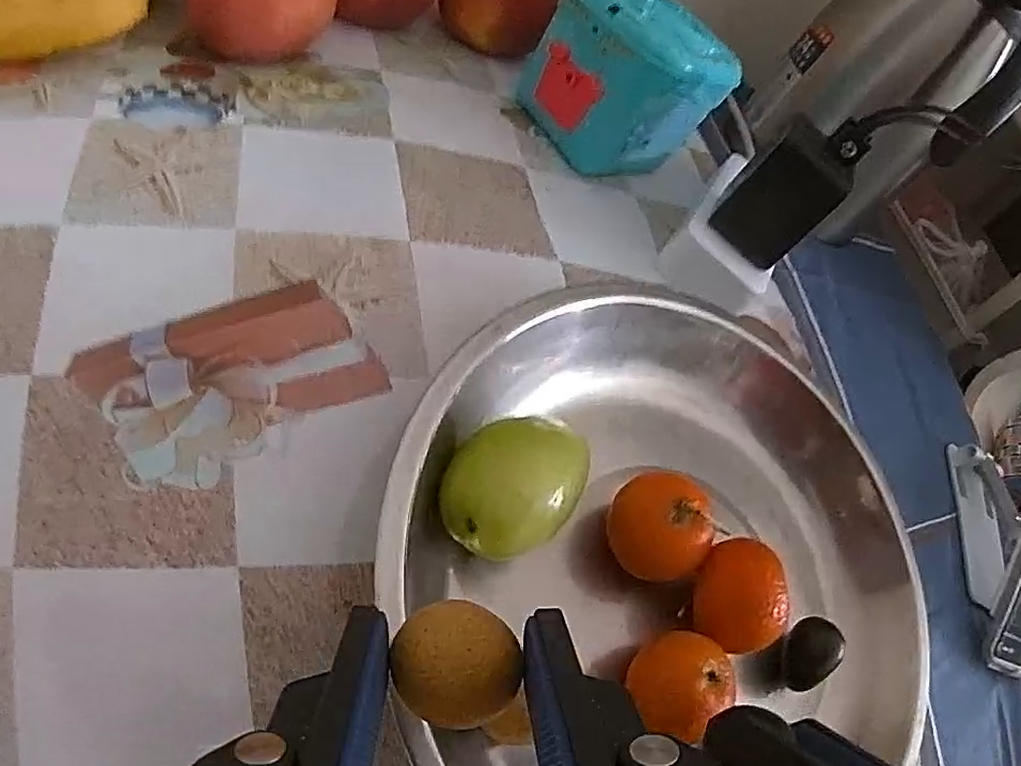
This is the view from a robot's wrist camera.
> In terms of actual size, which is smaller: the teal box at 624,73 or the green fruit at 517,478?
green fruit
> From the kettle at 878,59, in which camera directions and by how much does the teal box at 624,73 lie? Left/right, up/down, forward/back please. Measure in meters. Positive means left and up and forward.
0.192, -0.076, -0.038
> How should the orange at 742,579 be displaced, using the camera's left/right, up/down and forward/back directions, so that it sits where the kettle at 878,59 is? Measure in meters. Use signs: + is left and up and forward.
-0.176, 0.290, 0.097
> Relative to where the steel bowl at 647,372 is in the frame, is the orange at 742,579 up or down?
down
